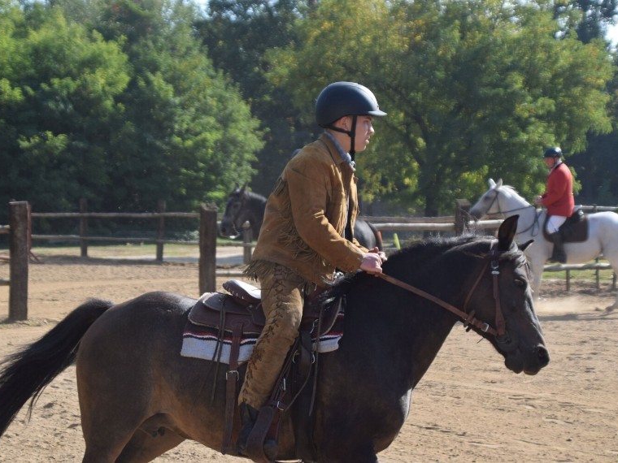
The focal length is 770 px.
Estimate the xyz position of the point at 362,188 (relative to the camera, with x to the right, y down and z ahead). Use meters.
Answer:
(2.50, -2.05, 36.19)

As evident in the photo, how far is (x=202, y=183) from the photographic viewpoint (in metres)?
32.5

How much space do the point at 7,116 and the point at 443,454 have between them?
2715 centimetres

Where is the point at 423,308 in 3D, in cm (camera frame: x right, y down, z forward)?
(60, 40, 402)

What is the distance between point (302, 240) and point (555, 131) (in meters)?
26.2

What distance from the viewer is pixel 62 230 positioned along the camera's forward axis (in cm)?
2951

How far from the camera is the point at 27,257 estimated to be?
1079 centimetres

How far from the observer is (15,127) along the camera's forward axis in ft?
94.3

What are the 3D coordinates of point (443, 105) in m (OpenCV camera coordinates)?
(4.84, -4.55, 27.69)

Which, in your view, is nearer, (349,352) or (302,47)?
(349,352)

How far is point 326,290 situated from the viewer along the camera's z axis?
4107mm

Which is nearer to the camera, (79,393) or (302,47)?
(79,393)

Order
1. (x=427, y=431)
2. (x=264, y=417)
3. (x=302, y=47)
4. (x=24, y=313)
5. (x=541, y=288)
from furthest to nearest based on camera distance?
(x=302, y=47), (x=541, y=288), (x=24, y=313), (x=427, y=431), (x=264, y=417)

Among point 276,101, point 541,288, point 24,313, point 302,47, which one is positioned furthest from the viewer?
point 276,101

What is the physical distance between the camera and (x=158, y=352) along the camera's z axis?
4162mm

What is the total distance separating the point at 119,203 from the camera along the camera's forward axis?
3253cm

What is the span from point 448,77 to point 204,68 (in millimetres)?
15582

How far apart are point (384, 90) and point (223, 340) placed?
971 inches

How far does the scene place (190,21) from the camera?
1918 inches

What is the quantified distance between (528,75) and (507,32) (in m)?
1.70

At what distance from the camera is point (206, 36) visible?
4929cm

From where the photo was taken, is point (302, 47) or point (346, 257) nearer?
point (346, 257)

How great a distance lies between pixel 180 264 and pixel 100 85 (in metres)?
13.2
